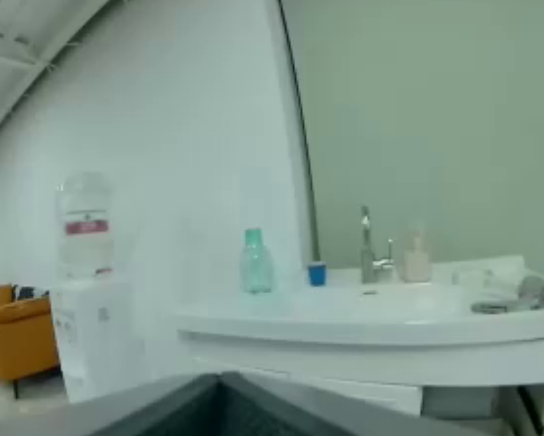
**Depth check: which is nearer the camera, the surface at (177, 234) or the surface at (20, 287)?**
the surface at (177, 234)

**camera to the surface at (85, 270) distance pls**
1.10 m

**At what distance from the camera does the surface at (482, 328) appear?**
0.49 m

